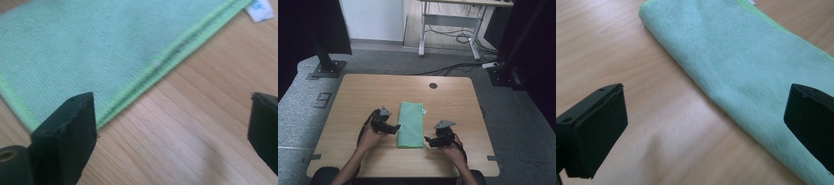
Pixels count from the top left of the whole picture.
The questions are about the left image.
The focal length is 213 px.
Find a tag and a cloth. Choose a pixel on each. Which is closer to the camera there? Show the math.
Tag: at (259, 9), depth ≈ 18.8 cm
Cloth: at (108, 38), depth ≈ 16.7 cm
Depths: 16.7 < 18.8
Closer: cloth
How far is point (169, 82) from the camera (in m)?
0.152
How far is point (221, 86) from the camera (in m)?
0.152
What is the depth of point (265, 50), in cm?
16.8
